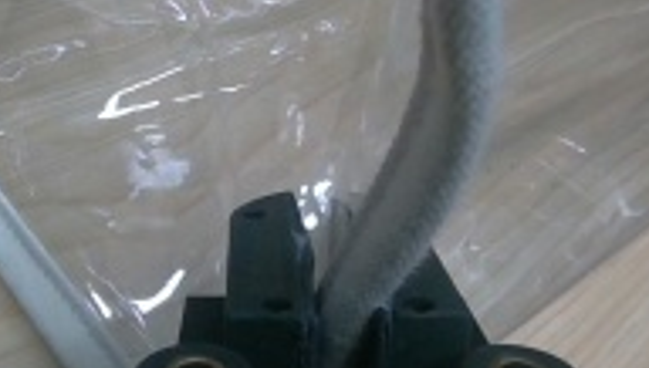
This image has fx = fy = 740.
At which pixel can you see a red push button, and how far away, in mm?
No red push button in this image
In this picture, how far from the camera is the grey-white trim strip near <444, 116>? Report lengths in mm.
81
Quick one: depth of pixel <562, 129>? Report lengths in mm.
207
